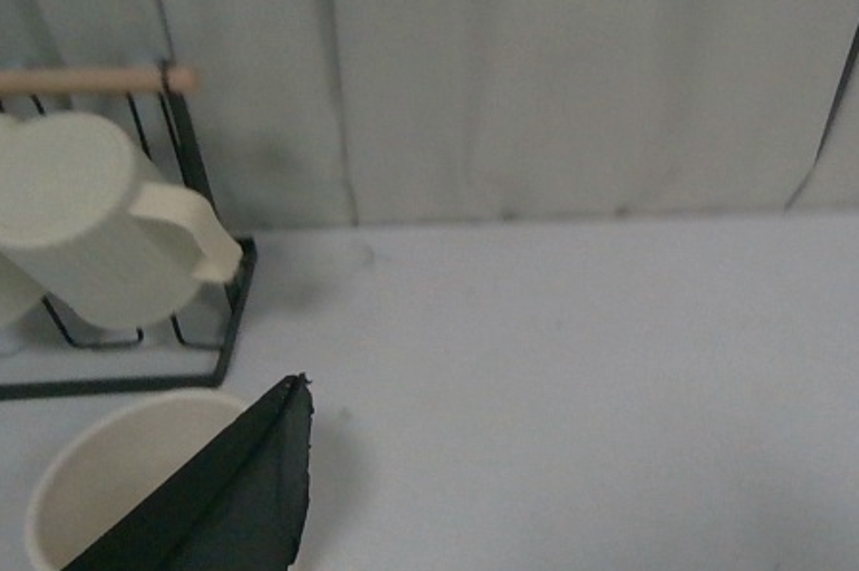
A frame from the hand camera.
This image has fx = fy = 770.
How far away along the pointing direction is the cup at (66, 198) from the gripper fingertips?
Around 22.2 cm to go.

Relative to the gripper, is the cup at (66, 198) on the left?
yep

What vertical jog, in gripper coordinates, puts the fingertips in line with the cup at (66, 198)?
It's 9.8 cm down.

